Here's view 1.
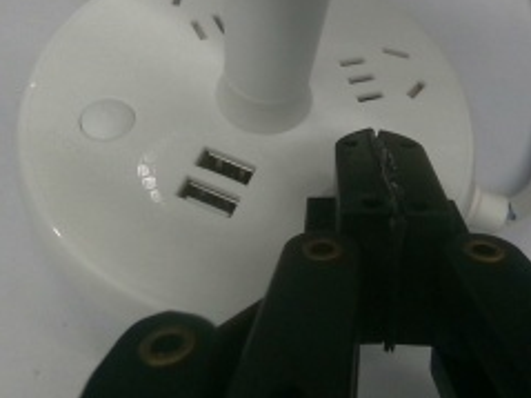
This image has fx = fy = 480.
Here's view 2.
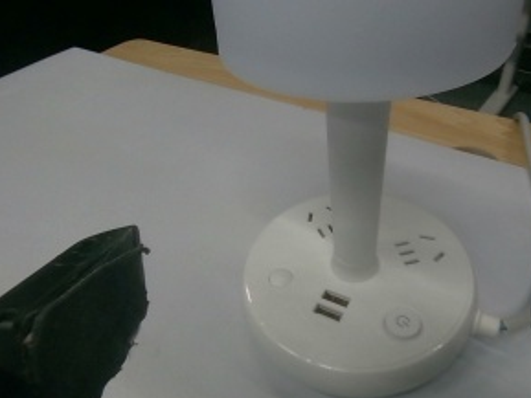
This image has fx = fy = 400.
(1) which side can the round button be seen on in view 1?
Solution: left
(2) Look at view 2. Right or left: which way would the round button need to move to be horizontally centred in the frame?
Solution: left
